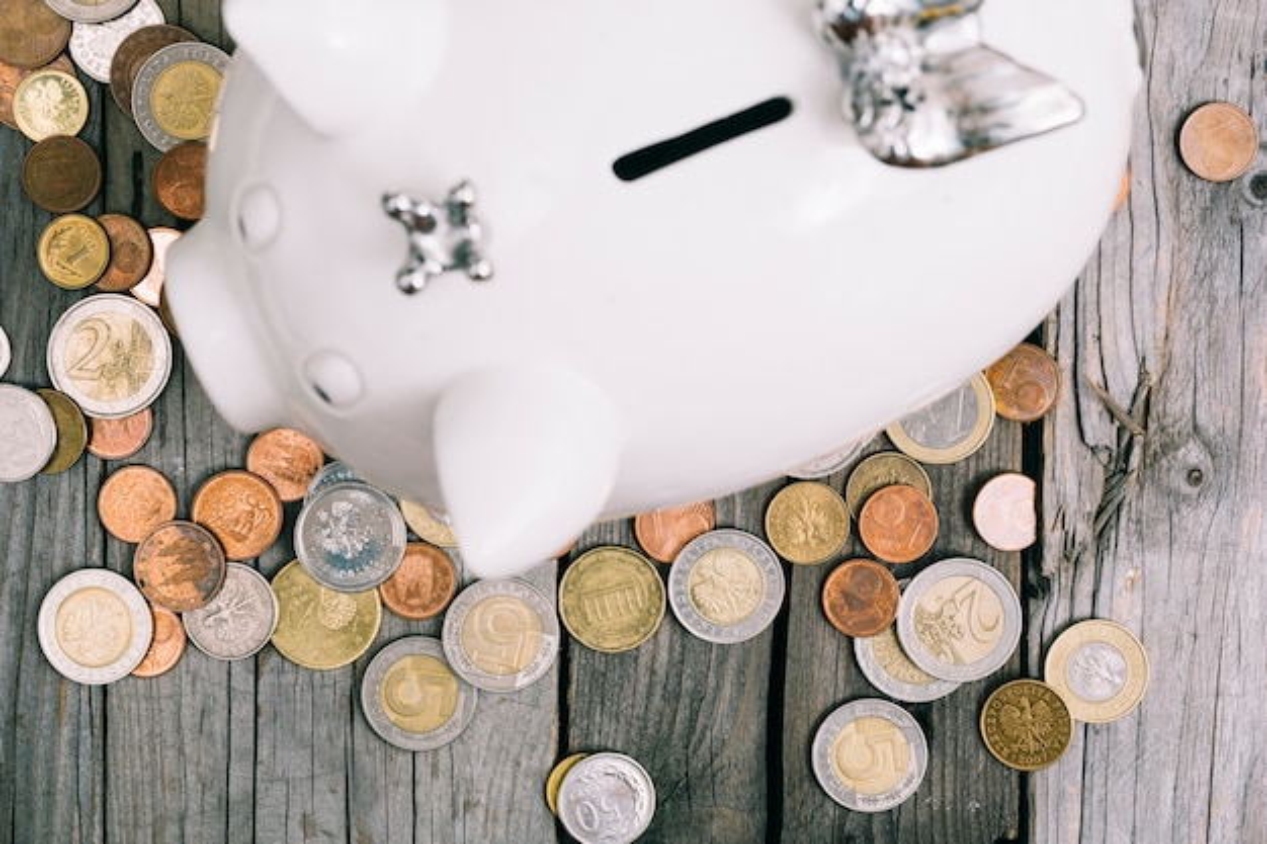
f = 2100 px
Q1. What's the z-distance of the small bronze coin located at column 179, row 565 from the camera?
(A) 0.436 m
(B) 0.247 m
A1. (A) 0.436 m

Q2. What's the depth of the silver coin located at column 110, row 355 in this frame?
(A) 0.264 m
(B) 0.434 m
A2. (B) 0.434 m

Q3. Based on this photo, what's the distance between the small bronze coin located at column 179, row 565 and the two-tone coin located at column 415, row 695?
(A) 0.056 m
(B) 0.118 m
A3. (A) 0.056 m

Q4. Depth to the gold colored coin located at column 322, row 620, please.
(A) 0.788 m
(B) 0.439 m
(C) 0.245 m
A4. (B) 0.439 m

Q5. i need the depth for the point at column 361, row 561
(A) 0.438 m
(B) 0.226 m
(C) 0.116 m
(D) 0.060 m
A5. (A) 0.438 m

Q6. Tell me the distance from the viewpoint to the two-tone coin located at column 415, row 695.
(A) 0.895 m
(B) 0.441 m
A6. (B) 0.441 m

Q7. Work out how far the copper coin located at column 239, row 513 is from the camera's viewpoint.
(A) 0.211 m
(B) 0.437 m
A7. (B) 0.437 m

